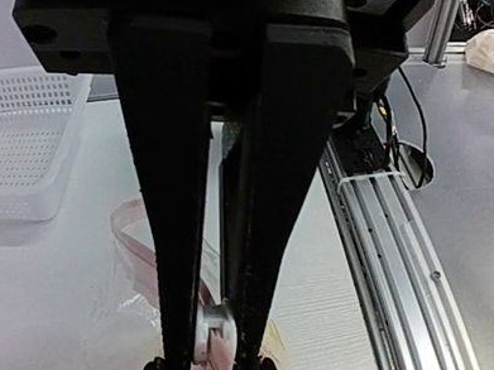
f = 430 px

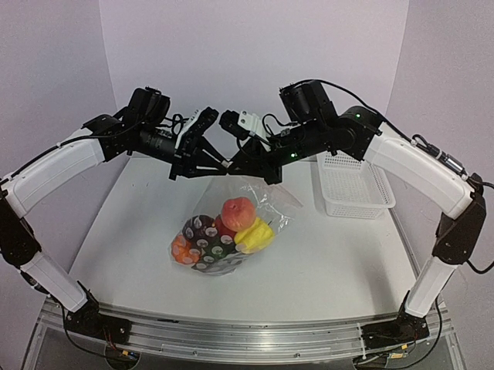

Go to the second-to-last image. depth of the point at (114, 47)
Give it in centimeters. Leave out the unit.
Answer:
7.6
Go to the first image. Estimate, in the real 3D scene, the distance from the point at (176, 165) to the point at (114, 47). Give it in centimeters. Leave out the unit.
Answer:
2.6
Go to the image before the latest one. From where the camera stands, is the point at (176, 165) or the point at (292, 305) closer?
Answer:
point at (176, 165)
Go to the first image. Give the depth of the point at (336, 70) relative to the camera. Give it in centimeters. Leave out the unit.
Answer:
8.2
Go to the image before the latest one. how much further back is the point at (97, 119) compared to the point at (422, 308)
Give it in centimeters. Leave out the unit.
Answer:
22.1
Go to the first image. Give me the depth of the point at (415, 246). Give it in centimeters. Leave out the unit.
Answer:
51.3
